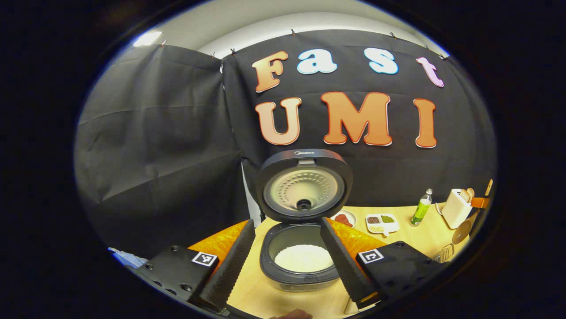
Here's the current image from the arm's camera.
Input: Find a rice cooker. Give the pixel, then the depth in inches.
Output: (303,261), 12.8 inches
